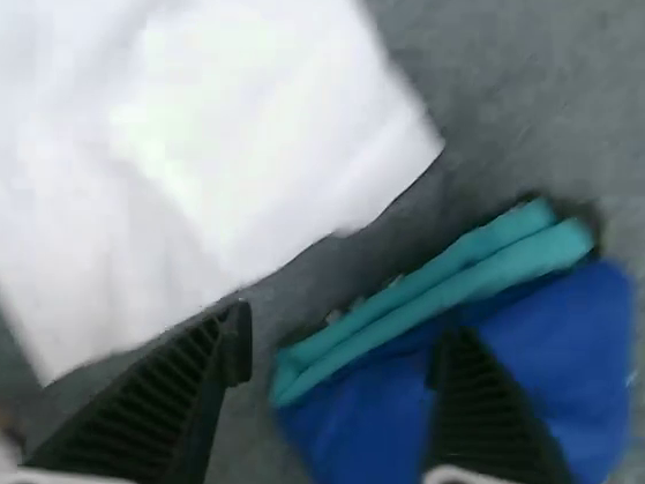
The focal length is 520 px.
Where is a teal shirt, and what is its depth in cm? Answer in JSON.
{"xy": [437, 285], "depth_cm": 25.3}
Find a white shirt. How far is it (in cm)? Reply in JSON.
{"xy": [160, 153], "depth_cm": 23.6}
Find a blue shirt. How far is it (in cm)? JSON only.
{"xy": [578, 372], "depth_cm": 25.9}
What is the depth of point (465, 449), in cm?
8.3
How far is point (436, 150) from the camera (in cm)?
27.2
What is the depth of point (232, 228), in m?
0.253
